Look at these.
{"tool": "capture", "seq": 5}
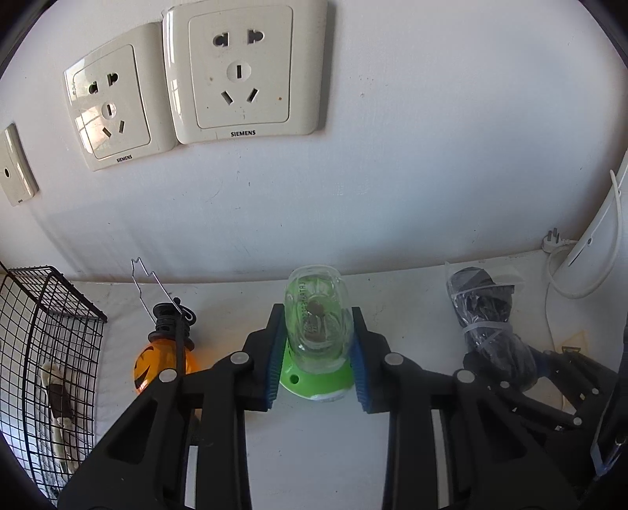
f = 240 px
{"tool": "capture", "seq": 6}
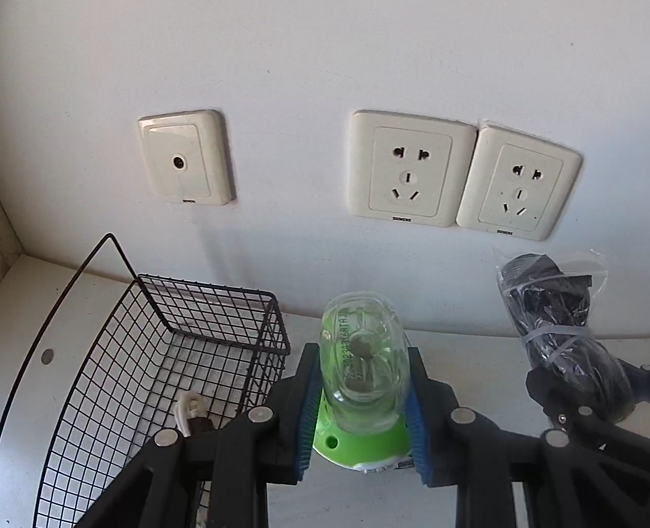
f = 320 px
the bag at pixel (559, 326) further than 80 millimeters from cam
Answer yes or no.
yes
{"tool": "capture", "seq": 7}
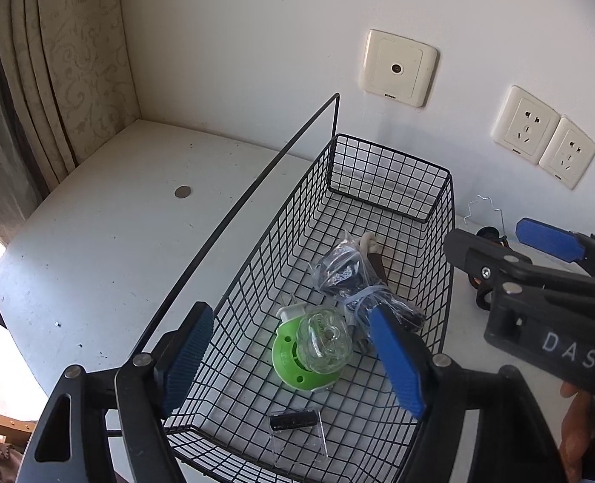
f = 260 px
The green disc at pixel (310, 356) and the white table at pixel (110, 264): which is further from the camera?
the white table
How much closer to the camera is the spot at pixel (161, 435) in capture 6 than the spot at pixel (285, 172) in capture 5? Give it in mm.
82 millimeters
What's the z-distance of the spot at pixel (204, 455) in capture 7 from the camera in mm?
162 millimeters
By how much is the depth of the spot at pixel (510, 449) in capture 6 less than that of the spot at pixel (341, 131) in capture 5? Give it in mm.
73 millimeters
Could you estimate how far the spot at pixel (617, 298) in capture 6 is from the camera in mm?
241 millimeters
